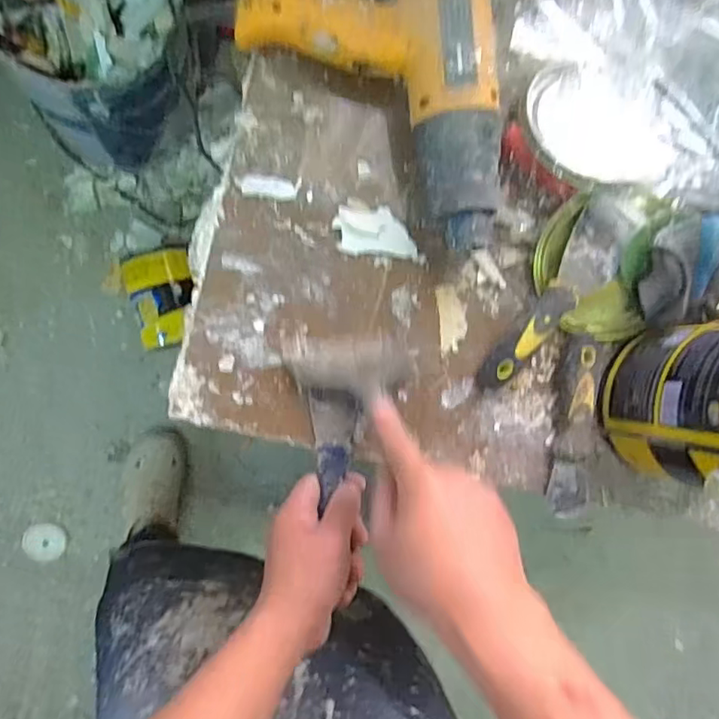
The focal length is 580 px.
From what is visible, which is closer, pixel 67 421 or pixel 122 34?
pixel 122 34

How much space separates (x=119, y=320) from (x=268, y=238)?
76.3 cm

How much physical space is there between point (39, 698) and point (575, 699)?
1211 millimetres

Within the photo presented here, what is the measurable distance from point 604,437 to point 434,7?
38.6 cm

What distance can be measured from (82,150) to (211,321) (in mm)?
812

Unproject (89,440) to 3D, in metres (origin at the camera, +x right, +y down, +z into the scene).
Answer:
(-0.525, 0.159, 1.137)

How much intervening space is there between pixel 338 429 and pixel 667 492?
12.65 inches

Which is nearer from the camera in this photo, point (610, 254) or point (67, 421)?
point (610, 254)

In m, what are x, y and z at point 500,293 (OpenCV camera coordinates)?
(0.126, -0.058, 0.514)

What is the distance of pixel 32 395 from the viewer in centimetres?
111.7

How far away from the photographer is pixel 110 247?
1.131m

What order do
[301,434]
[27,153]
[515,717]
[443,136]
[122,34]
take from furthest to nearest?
[27,153], [122,34], [301,434], [443,136], [515,717]

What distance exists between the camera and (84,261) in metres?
1.120

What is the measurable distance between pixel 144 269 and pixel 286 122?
644 millimetres

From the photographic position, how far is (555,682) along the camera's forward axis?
28.7 centimetres

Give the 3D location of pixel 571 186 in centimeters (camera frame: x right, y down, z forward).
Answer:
(17.8, -14.5, 48.4)

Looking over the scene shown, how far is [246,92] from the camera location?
47.6cm

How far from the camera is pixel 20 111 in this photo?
1.076 meters

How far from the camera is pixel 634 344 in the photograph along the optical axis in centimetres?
52.6

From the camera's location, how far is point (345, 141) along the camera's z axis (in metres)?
0.492

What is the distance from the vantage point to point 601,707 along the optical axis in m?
0.284

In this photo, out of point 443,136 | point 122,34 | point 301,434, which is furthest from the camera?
point 122,34

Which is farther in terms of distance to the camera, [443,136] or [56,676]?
[56,676]
